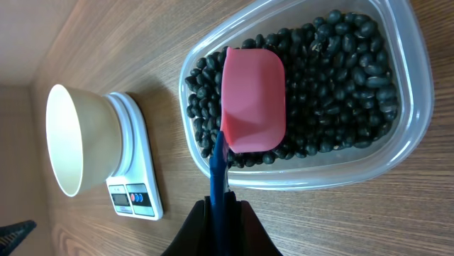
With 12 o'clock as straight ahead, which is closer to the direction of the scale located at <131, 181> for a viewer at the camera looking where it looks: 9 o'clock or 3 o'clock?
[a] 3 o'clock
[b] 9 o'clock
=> [b] 9 o'clock
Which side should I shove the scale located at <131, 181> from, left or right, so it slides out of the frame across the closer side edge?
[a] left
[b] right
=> [b] right
